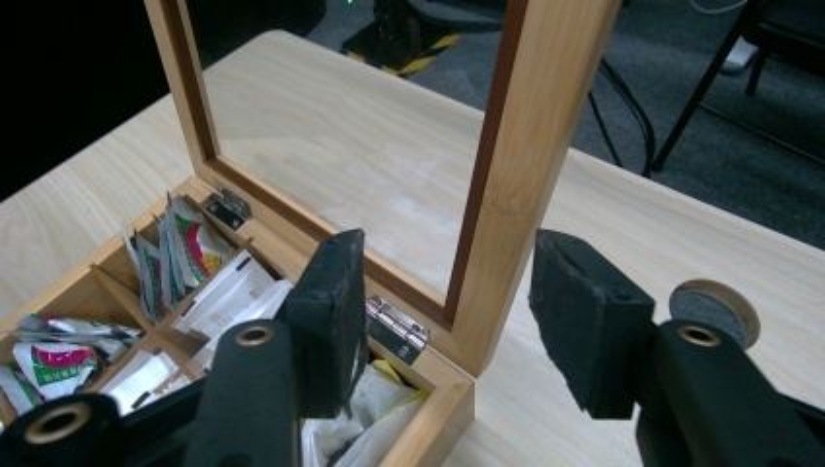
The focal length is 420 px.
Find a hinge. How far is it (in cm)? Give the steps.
Location: (394, 329)
Endpoints: (380, 344), (402, 314)
Size in the image = √((402 − 380)² + (344 − 314)²) = 37 px
Actual size ≈ 1.8 cm
Distance from the camera = focal length × actual size / size in the image = 420 × 1.8 / 37 = 20.4 cm
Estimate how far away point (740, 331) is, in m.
0.258
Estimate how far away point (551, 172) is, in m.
0.119
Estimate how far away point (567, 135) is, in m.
0.113
